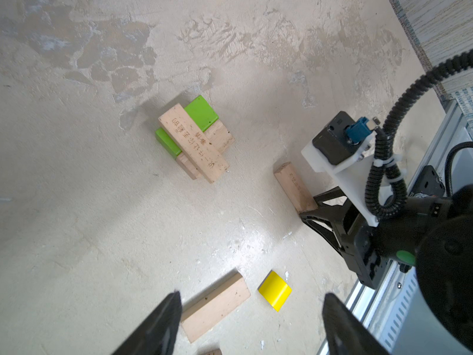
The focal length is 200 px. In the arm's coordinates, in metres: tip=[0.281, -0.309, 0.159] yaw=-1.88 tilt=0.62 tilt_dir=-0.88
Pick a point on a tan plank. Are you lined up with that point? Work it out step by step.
Tan plank: at (179, 126)
Going straight down, the gripper lands at: (204, 224)
Error right in the picture: about -0.029 m
Error up in the picture: about 0.095 m
Picture right, in the arm's axes = (cos(yaw), sin(yaw)) = (cos(-1.88), sin(-1.88)) = (-0.304, -0.953)
Picture up, in the arm's axes = (-sin(yaw), cos(yaw)) = (0.953, -0.304)
Move = error right * picture right + error up * picture up = -0.029 * (-0.304, -0.953) + 0.095 * (0.953, -0.304) = (0.099, -0.001) m
Goal = tip + move = (0.281, -0.309) + (0.099, -0.001) = (0.380, -0.310) m
Distance to move = sqrt(0.099^2 + (-0.001)^2) = 0.099 m
Lined up (within 0.02 m)? 0.099 >= 0.02, so no
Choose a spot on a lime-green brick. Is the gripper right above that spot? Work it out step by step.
Lime-green brick: at (199, 110)
Going straight down, the gripper lands at: (204, 224)
Error right in the picture: about -0.009 m
Error up in the picture: about 0.117 m
Picture right, in the arm's axes = (cos(yaw), sin(yaw)) = (cos(-1.88), sin(-1.88)) = (-0.304, -0.953)
Picture up, in the arm's axes = (-sin(yaw), cos(yaw)) = (0.953, -0.304)
Move = error right * picture right + error up * picture up = -0.009 * (-0.304, -0.953) + 0.117 * (0.953, -0.304) = (0.114, -0.027) m
Goal = tip + move = (0.281, -0.309) + (0.114, -0.027) = (0.395, -0.336) m
Distance to move = sqrt(0.114^2 + (-0.027)^2) = 0.117 m
Lined up (within 0.02 m)? 0.117 >= 0.02, so no
